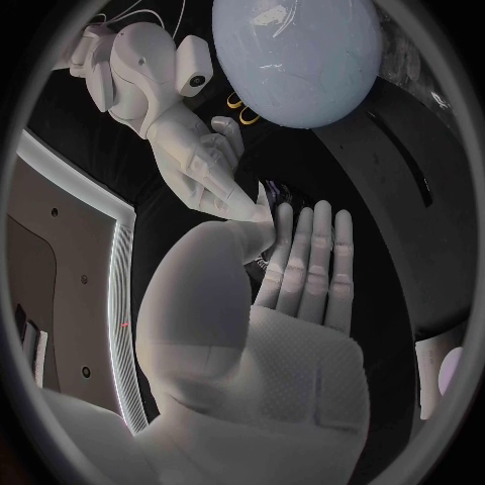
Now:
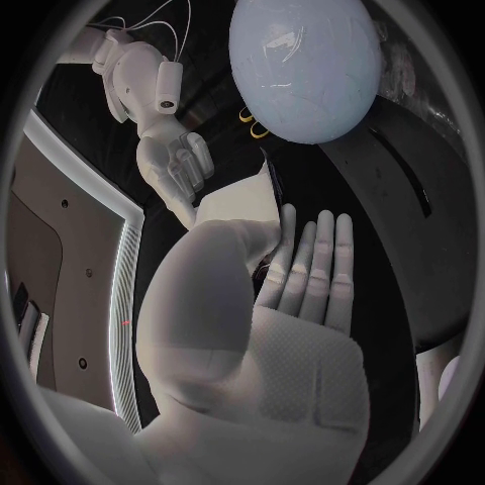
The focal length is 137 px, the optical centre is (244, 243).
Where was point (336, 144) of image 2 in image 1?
[332, 129]
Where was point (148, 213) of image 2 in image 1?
[138, 211]
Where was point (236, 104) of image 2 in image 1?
[225, 92]
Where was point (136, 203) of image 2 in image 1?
[127, 202]
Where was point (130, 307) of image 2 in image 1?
[128, 309]
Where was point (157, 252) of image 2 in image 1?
[150, 250]
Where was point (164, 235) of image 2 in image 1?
[156, 232]
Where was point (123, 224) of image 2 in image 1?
[115, 225]
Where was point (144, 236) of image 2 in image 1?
[137, 235]
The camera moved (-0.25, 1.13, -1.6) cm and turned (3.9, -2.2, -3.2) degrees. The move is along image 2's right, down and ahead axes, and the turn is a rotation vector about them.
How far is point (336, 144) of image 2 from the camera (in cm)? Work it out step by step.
Same point in image 1: (332, 129)
Lens distortion: too large to triangulate
Depth by eye ≈ 23.6 cm
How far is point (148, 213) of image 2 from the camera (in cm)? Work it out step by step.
Same point in image 1: (138, 211)
Lens distortion: too large to triangulate
Depth by eye ≈ 135.9 cm
